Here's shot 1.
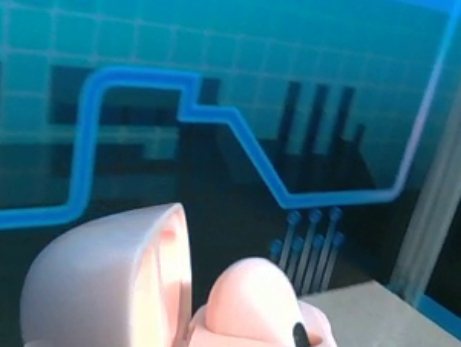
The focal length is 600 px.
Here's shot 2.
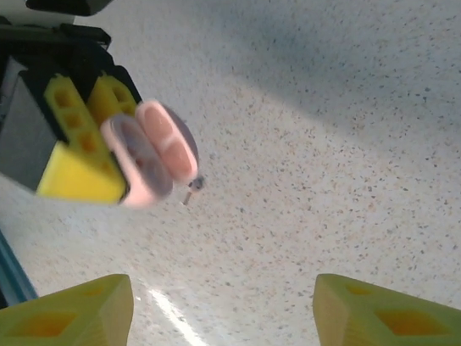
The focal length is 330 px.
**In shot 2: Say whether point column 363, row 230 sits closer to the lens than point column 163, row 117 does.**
No.

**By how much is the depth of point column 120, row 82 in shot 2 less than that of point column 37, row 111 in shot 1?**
33.3 cm.

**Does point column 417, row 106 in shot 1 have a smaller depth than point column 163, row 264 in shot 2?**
No.

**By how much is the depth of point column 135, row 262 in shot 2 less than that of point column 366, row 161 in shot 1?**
40.9 cm.

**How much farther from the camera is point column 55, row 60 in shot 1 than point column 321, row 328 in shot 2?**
42.5 cm.

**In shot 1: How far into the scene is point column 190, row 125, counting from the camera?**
61.5 cm.

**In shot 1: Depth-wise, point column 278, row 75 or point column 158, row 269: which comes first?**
Point column 158, row 269.

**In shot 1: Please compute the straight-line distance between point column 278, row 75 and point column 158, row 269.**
59.1 cm.

